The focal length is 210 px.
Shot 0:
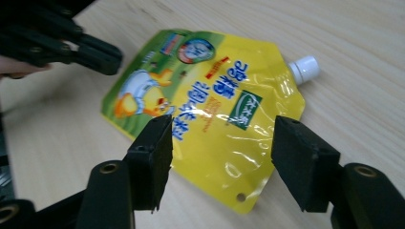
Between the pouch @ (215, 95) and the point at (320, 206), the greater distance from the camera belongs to the pouch @ (215, 95).
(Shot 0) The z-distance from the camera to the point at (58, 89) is 29.6cm.
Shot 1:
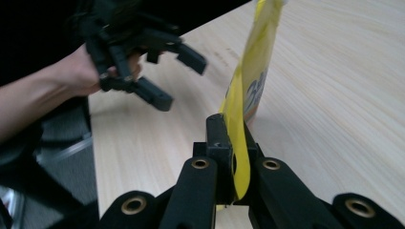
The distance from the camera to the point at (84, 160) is 115.3cm.
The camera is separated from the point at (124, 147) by 31.9cm.
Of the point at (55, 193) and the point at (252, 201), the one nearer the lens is the point at (252, 201).
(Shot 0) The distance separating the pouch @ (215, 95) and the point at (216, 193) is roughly 8.5cm.
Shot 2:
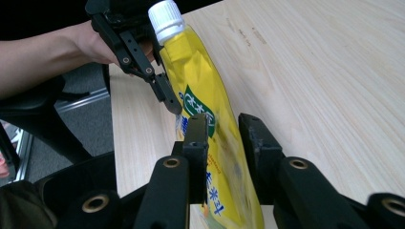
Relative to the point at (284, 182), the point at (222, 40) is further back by 32.2cm.
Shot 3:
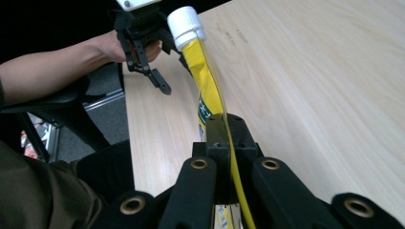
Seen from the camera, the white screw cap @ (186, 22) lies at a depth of 13.4cm.
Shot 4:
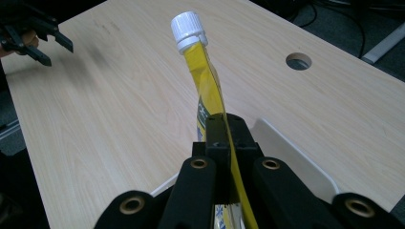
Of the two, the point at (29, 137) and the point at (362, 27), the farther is the point at (362, 27).
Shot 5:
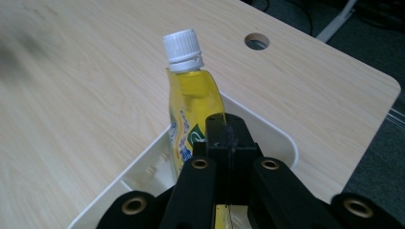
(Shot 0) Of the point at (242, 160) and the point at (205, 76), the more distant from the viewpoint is the point at (205, 76).
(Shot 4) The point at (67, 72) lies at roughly 48.4cm from the camera.
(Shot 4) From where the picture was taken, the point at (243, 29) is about 48.4cm away.
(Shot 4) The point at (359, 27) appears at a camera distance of 134.5cm.
